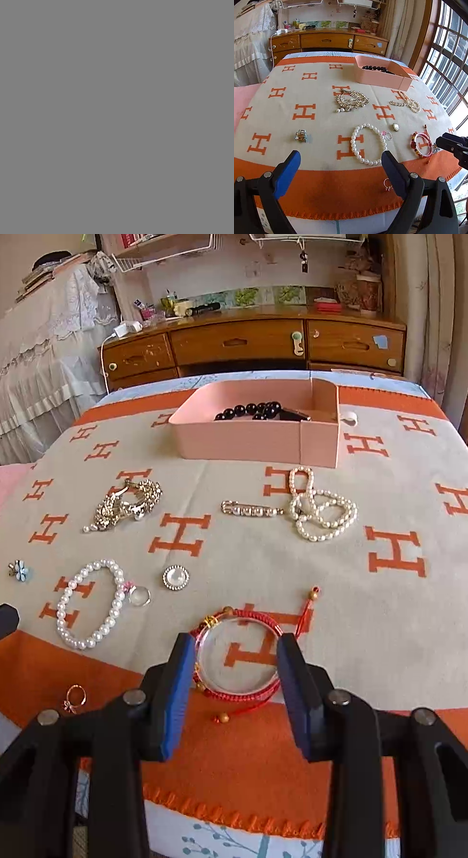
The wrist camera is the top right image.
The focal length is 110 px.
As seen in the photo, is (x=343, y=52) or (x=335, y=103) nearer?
(x=335, y=103)

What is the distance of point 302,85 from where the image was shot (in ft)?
0.89

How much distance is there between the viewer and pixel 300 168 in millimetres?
142

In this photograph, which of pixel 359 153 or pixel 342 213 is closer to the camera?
pixel 342 213

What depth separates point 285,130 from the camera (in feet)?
0.58

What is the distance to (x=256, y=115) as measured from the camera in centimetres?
18.6

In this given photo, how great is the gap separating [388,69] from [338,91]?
260 millimetres

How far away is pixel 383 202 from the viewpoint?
0.12 m

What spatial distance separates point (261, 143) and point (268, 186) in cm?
15.0

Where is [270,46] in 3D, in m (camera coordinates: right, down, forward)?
(-0.715, -0.677, 0.671)

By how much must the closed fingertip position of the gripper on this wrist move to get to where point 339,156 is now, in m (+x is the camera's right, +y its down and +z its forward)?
(-0.004, 0.022, 0.039)

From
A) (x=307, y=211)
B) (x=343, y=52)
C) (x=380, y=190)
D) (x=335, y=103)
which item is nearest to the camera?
(x=307, y=211)

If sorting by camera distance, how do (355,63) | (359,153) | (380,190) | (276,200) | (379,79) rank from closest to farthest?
1. (276,200)
2. (380,190)
3. (359,153)
4. (379,79)
5. (355,63)

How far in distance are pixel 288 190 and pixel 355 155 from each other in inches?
4.74

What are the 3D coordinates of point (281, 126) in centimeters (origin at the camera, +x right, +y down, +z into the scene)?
(-13.3, 1.7, 18.2)

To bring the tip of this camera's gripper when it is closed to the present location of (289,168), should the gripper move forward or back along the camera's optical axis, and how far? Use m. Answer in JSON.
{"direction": "back", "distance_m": 0.050}

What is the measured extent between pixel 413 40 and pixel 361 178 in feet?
3.63

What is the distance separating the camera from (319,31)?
742 millimetres

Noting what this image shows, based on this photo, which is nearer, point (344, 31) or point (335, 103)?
point (335, 103)

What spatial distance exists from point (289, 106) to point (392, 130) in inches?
8.93

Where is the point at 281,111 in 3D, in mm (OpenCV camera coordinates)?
(-150, -14, 205)

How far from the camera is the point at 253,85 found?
454mm

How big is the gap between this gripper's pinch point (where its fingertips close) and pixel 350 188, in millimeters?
64

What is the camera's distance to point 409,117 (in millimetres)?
253

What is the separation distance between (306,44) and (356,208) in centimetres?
115.8

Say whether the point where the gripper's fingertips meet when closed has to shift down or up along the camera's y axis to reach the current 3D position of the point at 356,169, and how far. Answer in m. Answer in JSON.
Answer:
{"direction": "down", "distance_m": 0.039}

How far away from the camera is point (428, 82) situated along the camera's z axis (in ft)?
2.46
